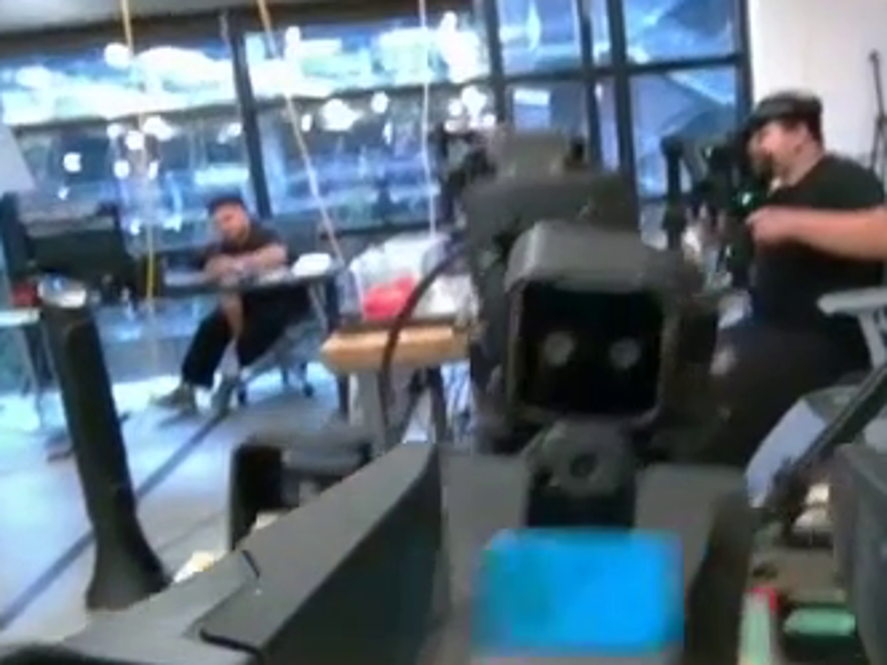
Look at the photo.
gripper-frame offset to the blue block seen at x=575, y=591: left by 9 mm, down by 12 mm, back by 6 mm
